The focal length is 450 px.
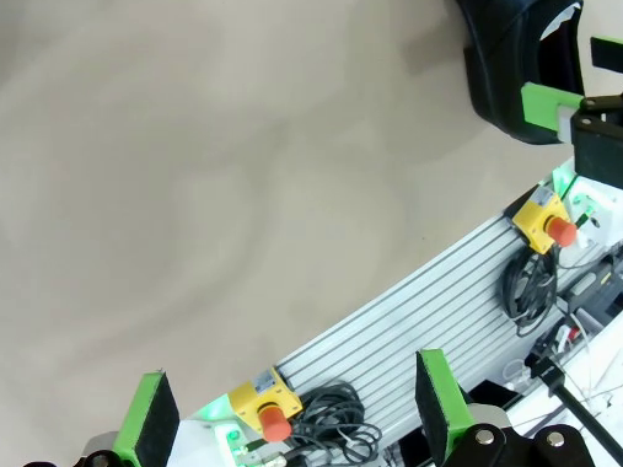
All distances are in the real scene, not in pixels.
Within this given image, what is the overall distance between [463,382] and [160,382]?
830 millimetres

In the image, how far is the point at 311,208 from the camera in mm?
350

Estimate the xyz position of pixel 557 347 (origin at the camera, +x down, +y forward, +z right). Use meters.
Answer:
(0.248, 0.872, 0.552)

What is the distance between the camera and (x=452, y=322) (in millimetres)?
722

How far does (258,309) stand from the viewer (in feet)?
1.234

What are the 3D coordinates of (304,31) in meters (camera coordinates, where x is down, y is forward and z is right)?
(-0.138, 0.283, -0.004)

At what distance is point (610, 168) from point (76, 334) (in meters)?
0.377

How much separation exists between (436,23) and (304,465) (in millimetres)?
708

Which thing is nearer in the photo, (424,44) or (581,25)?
(424,44)

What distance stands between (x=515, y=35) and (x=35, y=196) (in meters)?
0.340

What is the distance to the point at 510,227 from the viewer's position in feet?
2.181

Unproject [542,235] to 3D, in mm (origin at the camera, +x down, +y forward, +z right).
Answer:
(1, 612, 348)

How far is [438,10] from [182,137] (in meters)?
0.217

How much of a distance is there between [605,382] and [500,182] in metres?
0.869

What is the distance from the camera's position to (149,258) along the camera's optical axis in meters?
0.317

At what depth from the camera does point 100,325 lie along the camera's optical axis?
325 mm

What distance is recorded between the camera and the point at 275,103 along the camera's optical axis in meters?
0.300

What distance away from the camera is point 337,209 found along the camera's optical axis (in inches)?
14.20

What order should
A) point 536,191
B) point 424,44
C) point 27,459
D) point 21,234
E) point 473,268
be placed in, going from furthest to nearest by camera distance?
point 473,268, point 536,191, point 27,459, point 424,44, point 21,234

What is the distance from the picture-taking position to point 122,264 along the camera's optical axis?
31.0 centimetres

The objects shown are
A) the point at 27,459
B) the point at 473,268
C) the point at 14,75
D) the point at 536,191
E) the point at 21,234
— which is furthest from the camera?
the point at 473,268

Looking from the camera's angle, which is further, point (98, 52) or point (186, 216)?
point (186, 216)

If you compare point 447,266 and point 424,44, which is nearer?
point 424,44
